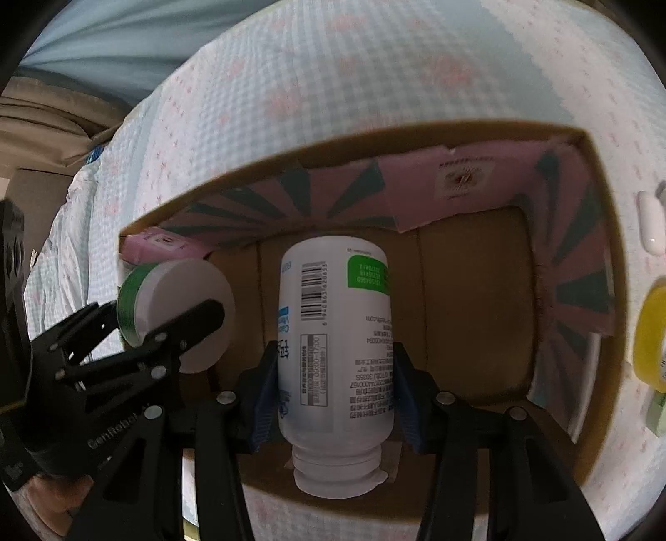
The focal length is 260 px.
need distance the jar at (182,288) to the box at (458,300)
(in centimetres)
17.2

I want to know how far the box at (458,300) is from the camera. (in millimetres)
160

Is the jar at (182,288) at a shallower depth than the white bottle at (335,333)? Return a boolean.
false

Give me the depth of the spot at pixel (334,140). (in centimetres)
9.1

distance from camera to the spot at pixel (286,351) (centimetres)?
9.4

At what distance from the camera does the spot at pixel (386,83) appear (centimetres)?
17.5

